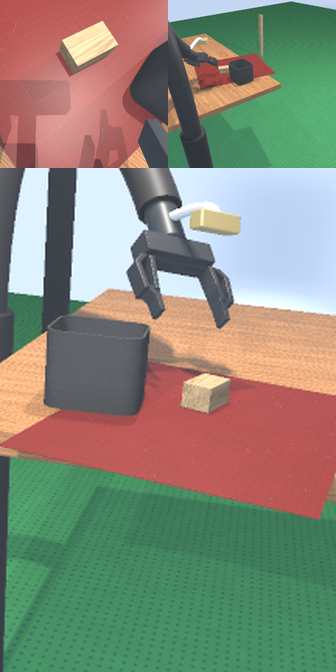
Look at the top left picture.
1. Range to the block?
(A) 149.3 centimeters (B) 74.4 centimeters (C) 37.1 centimeters (D) 18.5 centimeters
D
2. Measure the sideways offset of the block from the jaws.
(A) 2.2 centimeters to the left (B) 2.2 centimeters to the right
B
